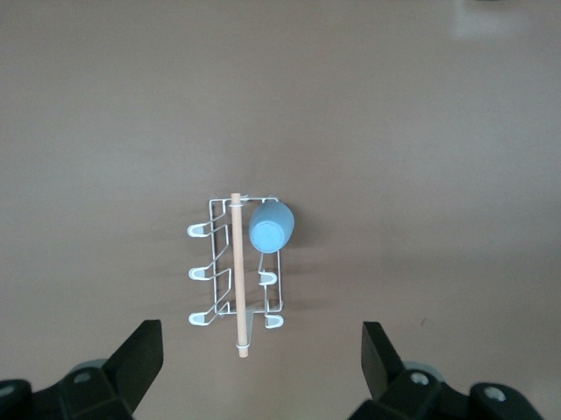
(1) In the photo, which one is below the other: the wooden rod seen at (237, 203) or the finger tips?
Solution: the finger tips
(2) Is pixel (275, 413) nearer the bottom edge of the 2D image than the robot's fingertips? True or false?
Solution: true
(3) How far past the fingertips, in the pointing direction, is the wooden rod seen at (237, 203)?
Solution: 337 mm
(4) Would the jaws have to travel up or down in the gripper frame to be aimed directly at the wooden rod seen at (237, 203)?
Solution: up
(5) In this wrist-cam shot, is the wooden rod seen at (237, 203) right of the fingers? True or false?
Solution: false
